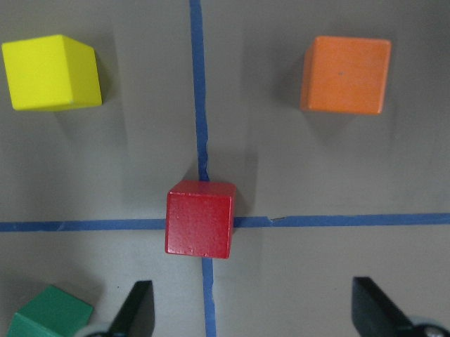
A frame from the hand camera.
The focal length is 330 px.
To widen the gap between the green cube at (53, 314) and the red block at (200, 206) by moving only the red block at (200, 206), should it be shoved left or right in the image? right
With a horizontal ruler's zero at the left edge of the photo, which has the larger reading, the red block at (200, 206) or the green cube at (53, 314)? the red block
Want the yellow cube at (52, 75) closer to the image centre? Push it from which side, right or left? left
